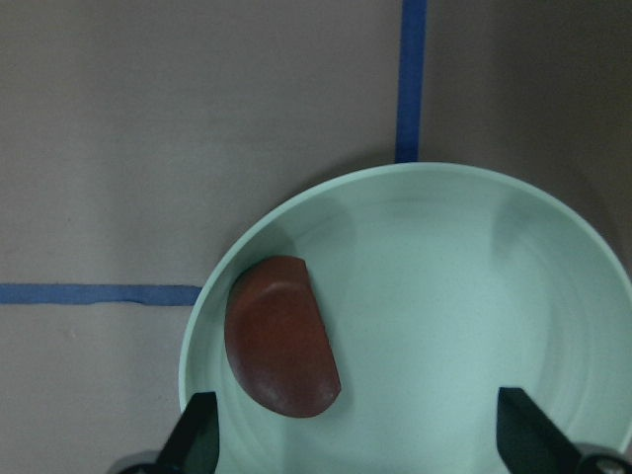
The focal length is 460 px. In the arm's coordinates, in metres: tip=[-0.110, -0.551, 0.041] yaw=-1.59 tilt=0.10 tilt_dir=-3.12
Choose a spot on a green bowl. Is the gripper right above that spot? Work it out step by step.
Green bowl: pixel (461, 283)
Spot straight below the gripper: (345, 339)
Error right in the picture ≈ 0.053 m
Error up in the picture ≈ 0.026 m
Picture right, in the arm's axes = (cos(yaw), sin(yaw)) = (cos(-1.59), sin(-1.59)) = (-0.019, -1.000)
Picture up, in the arm's axes = (-sin(yaw), cos(yaw)) = (1.000, -0.019)
Move = error right × picture right + error up × picture up = 0.053 × (-0.019, -1.000) + 0.026 × (1.000, -0.019) = (0.025, -0.053) m
Goal = tip + move = (-0.110, -0.551) + (0.025, -0.053) = (-0.085, -0.604) m
Length of the move = √(0.025² + (-0.053)²) = 0.059 m
Lined up (within 0.02 m)? 0.059 ≥ 0.02, so no
